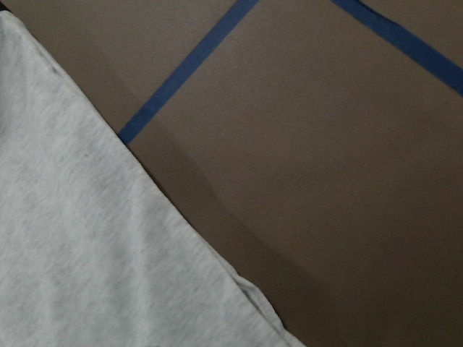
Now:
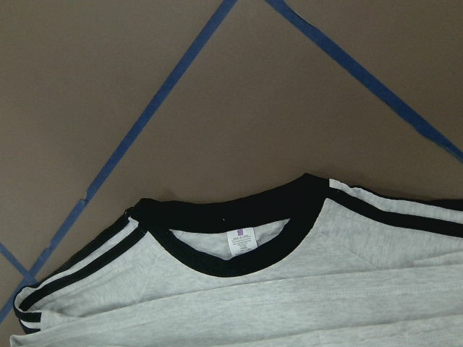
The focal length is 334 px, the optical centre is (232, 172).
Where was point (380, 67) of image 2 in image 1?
out of view
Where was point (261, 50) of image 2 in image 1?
[304, 58]
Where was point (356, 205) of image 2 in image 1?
out of view
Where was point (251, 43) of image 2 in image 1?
[288, 47]
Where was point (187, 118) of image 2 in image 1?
[173, 162]
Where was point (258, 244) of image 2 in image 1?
out of view
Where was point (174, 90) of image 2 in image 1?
[158, 117]
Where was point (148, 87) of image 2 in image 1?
[118, 111]
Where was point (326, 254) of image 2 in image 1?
out of view
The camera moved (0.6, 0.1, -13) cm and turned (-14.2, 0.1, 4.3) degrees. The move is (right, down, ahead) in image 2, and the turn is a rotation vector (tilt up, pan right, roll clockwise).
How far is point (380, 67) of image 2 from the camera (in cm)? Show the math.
In image 1: out of view, so can't triangulate
Estimated depth ≈ 26.3 cm
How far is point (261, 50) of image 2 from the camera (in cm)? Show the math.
In image 1: (304, 58)
Lens distortion: small
With the camera's turn undone = (304, 58) rotated by (14.2, -0.1, -4.3) degrees = (300, -51)
Parallax in y = -51 - 50 = -101 px
Pixels from centre = -51 - 172 = -223 px
Depth = (focal length × move down - pixels from centre × move ahead) / parallax = (334 × 0.1 - (-223) × (-13)) / (-101) = (33.4 - 2899) / (-101) = -2865.6 / (-101) = 28.4 cm
